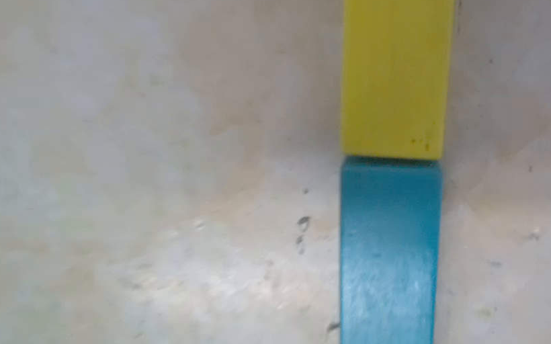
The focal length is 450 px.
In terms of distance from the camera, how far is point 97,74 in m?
0.148

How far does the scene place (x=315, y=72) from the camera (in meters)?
0.131

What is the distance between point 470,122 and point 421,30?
0.032 metres

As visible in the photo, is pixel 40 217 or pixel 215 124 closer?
pixel 215 124

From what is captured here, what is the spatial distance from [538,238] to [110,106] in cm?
13.6

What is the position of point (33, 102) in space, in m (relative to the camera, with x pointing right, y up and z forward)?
(-0.070, 0.020, 0.157)

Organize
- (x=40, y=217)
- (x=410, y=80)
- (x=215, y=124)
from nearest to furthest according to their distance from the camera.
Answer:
1. (x=410, y=80)
2. (x=215, y=124)
3. (x=40, y=217)

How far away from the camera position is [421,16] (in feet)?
0.348

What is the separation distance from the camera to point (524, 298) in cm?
13.2

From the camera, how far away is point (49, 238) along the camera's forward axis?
0.168 metres

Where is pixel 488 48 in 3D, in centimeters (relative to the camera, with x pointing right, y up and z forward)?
(6.0, 3.2, 11.6)

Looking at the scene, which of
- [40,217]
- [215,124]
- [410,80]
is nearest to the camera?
[410,80]

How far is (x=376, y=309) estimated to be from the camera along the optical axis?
12.8cm

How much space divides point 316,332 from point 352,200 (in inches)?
2.13

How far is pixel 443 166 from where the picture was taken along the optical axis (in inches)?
5.03

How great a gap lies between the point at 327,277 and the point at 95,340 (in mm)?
84

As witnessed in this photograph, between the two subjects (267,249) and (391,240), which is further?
(267,249)

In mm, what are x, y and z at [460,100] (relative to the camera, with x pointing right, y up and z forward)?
(54, 19, 121)

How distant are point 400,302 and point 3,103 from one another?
133 mm

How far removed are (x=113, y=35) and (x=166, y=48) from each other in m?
0.016

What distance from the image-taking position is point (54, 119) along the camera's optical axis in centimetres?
15.6

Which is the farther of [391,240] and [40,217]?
[40,217]

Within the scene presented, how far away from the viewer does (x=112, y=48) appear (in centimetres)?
14.5
